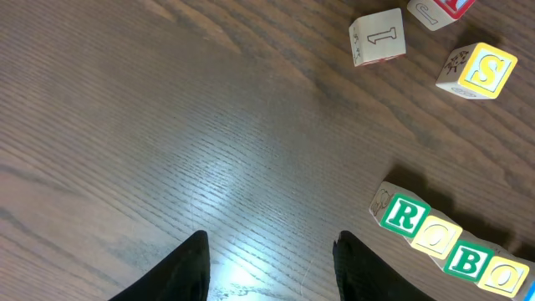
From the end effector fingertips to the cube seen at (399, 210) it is 6 inches.
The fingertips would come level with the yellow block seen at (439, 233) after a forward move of 3 inches.
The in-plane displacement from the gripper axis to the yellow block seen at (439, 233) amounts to 5 inches right and 3 inches down.
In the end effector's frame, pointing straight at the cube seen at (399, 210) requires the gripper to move down.
